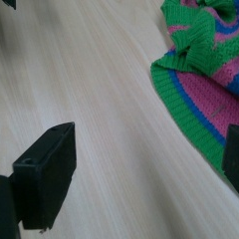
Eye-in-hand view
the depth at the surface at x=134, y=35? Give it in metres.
Depth: 0.23 m.
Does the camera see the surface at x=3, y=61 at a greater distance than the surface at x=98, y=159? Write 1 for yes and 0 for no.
1
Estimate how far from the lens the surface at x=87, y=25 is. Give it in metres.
0.25 m, roughly.
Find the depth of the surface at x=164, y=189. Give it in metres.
Maybe 0.17 m.
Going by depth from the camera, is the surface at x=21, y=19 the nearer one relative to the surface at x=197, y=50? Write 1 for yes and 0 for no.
0
